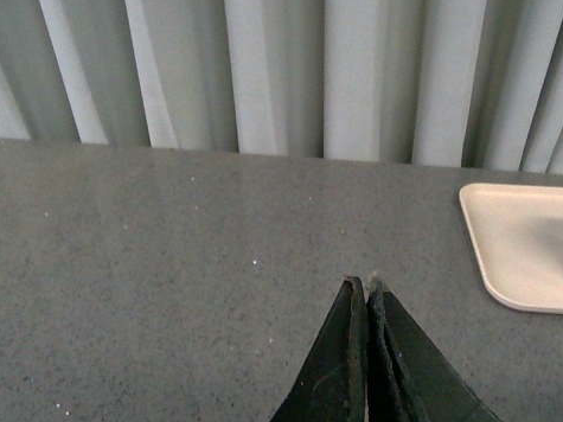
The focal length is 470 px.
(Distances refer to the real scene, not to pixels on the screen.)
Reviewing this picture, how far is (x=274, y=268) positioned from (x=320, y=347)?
413mm

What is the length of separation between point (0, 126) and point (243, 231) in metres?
0.480

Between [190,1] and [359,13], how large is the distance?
0.222 m

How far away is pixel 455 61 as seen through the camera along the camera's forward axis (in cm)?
56.9

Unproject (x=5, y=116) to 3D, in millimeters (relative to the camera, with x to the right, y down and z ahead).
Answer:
(-423, -145, 750)

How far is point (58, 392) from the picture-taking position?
375mm

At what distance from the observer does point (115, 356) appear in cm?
40.2

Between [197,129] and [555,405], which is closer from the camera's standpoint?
[555,405]

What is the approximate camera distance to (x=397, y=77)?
2.049 ft

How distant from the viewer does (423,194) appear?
597 mm

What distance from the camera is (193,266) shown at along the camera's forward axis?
1.626 ft

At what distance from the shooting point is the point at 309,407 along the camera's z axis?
0.065 meters

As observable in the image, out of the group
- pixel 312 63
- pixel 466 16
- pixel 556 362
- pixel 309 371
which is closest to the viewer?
pixel 309 371

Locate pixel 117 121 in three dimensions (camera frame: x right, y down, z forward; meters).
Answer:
(-0.250, -0.138, 0.742)

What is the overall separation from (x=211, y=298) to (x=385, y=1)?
0.396 metres

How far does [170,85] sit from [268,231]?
267mm

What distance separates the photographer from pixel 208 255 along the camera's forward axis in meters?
0.510

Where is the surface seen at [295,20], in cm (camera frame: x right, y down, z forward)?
(1.9, -24.8, 60.7)

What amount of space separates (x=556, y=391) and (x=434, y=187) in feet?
1.020

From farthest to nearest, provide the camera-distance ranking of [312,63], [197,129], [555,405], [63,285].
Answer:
[197,129], [312,63], [63,285], [555,405]

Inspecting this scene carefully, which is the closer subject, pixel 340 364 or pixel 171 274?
pixel 340 364

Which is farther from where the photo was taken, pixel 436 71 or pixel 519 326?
pixel 436 71

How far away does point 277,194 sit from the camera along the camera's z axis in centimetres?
61.1
